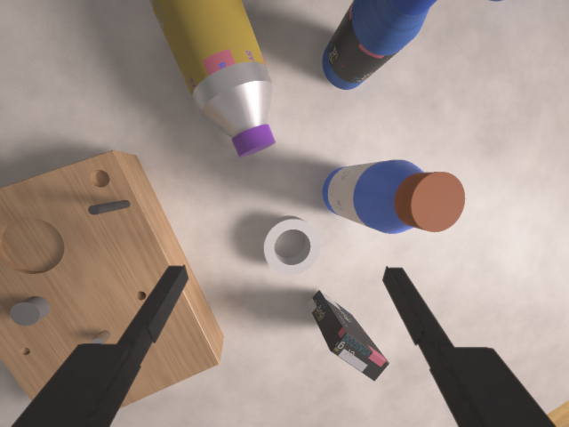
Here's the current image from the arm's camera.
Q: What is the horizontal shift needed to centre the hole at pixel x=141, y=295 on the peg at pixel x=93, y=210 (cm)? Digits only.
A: 6.8
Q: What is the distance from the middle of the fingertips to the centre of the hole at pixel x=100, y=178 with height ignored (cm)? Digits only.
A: 12.6
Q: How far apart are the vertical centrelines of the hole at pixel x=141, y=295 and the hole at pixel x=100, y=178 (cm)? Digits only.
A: 8.7
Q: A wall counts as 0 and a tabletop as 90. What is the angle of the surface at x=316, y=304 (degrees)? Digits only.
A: 0
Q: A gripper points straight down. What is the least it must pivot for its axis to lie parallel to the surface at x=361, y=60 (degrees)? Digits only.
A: 0
